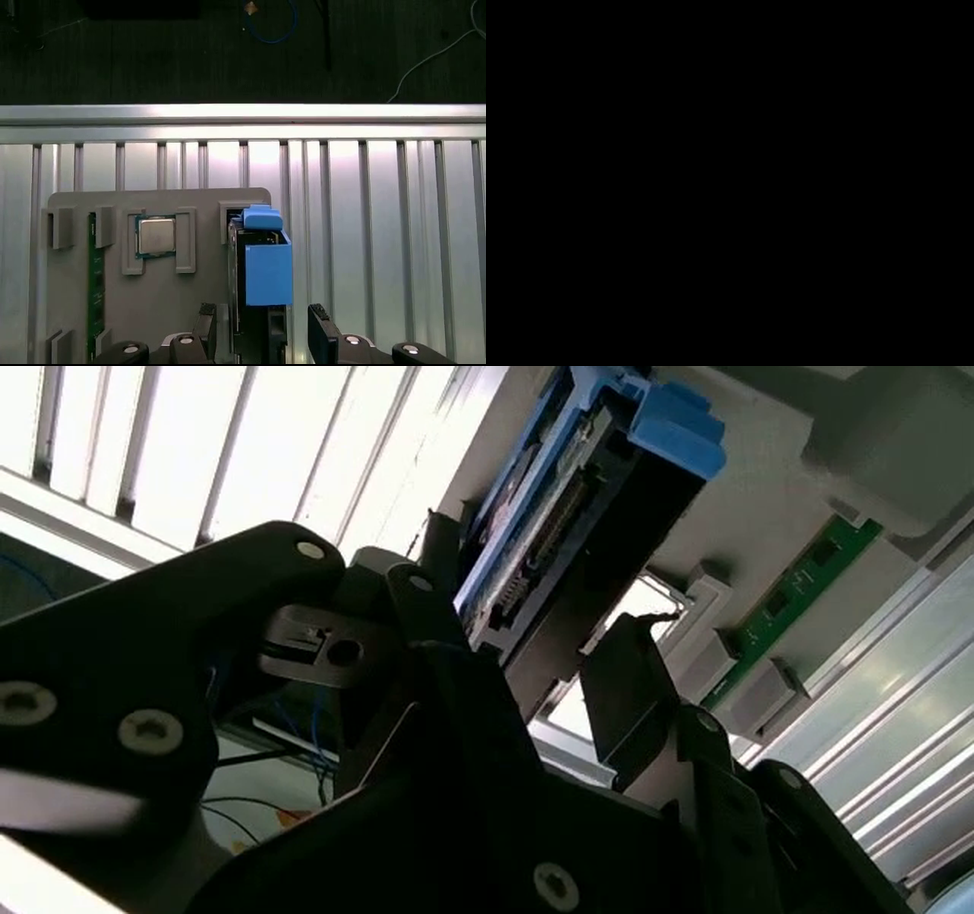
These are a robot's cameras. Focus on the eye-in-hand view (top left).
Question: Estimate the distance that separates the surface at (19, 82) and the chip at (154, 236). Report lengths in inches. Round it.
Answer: 45 in

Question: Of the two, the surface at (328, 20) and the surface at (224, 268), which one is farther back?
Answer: The surface at (328, 20)

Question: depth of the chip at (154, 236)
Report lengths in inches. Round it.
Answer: 10 in

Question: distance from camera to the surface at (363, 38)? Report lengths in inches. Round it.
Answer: 45 in

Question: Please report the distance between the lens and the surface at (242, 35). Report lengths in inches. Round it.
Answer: 44 in

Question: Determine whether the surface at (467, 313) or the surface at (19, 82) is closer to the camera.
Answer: The surface at (467, 313)

